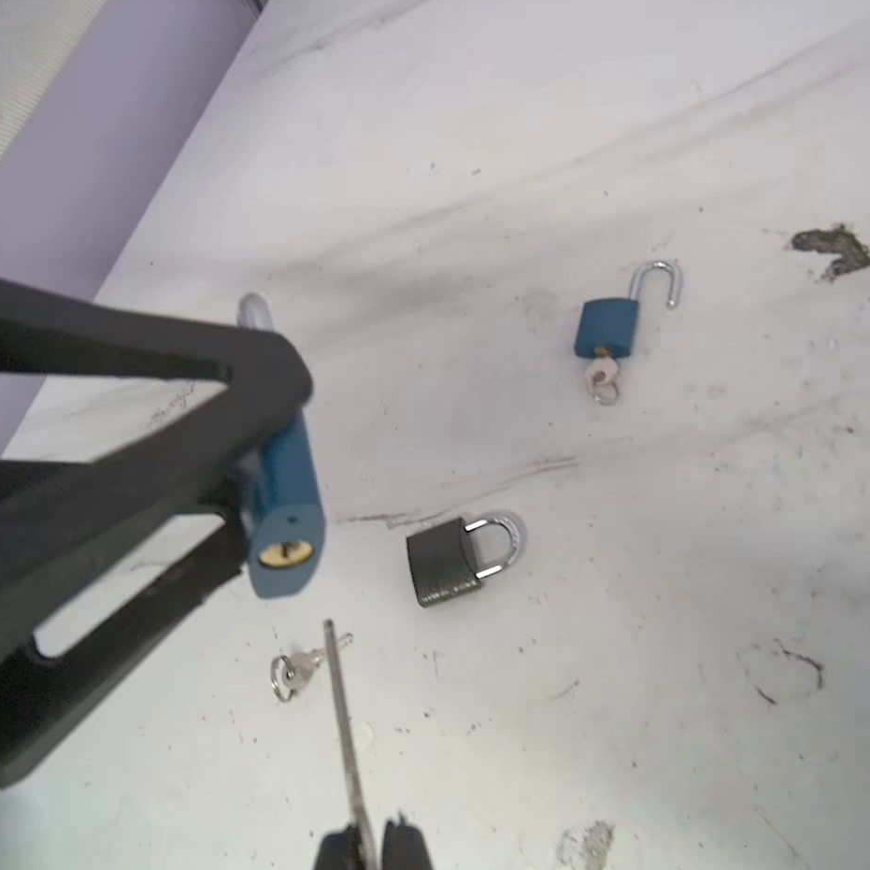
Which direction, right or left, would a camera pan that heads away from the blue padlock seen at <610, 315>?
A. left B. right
A. left
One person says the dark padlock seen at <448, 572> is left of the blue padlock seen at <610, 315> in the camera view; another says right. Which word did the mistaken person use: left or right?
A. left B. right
B. right
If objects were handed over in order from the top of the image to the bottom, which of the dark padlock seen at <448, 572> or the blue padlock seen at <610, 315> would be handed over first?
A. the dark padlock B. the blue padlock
B. the blue padlock
